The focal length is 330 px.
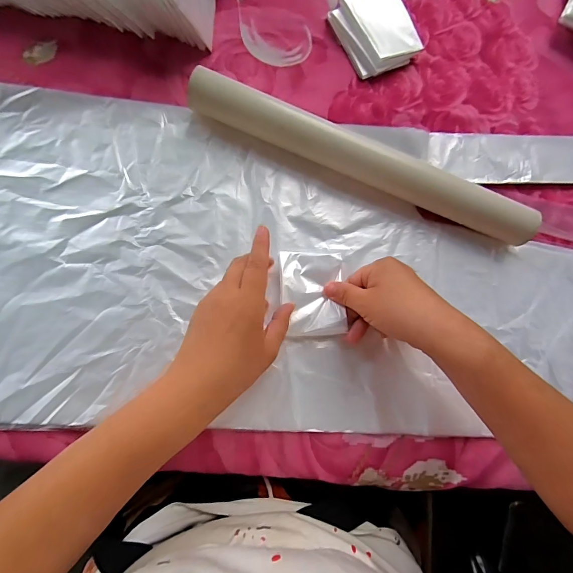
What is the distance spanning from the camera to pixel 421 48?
36.0 centimetres

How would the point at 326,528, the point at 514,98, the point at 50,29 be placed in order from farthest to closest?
the point at 514,98 > the point at 50,29 > the point at 326,528

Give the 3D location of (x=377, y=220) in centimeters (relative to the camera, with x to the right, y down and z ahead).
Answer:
(9.5, -6.9, 34.4)

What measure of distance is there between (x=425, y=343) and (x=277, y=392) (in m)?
0.141

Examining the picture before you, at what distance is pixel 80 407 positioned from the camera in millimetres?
295

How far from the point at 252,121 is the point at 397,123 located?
15.9cm

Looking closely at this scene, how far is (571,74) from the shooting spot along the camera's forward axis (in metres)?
0.380

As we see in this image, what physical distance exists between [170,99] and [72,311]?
0.757 feet

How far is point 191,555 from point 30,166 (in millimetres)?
355

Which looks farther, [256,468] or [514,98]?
[514,98]

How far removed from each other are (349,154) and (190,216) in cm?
16.6

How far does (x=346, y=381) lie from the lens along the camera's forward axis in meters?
0.321

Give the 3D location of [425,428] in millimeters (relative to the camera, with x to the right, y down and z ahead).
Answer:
(135, 138, 323)

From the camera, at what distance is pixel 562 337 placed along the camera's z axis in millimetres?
342

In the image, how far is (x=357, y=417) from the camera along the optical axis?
31.8 centimetres

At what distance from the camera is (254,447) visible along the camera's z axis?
1.018 ft

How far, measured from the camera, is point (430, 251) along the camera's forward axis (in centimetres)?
34.2

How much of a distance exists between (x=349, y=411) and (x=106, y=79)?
407 millimetres

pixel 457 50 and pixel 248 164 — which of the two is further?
pixel 457 50

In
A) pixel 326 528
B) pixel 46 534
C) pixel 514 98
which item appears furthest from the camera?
pixel 514 98

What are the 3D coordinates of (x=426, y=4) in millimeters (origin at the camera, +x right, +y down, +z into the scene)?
(160, -322, 379)

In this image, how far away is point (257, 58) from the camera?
354 millimetres
